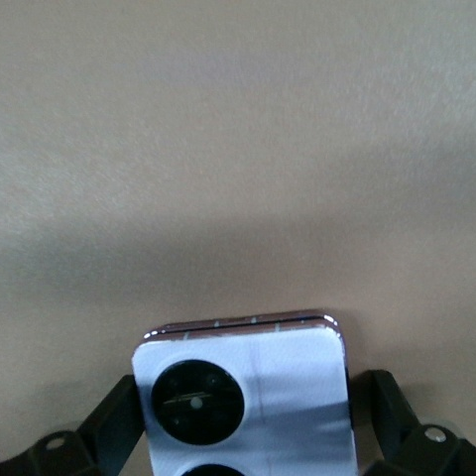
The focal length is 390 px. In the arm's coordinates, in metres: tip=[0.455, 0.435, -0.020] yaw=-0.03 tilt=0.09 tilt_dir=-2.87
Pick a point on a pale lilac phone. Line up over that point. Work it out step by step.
Pale lilac phone: at (247, 383)
Spot straight below the gripper: (258, 379)
Error right in the picture ≈ 0.002 m
Error up in the picture ≈ 0.016 m
Picture right, in the arm's axes = (cos(yaw), sin(yaw)) = (cos(-0.03), sin(-0.03)) = (1.000, -0.030)
Picture up, in the arm's axes = (-sin(yaw), cos(yaw)) = (0.030, 1.000)
Move = error right × picture right + error up × picture up = 0.002 × (1.000, -0.030) + 0.016 × (0.030, 1.000) = (0.002, 0.016) m
Goal = tip + move = (0.455, 0.435) + (0.002, 0.016) = (0.457, 0.451) m
Length of the move = √(0.002² + 0.016²) = 0.016 m
Lined up before moving (within 0.02 m)? 0.016 < 0.02, so yes
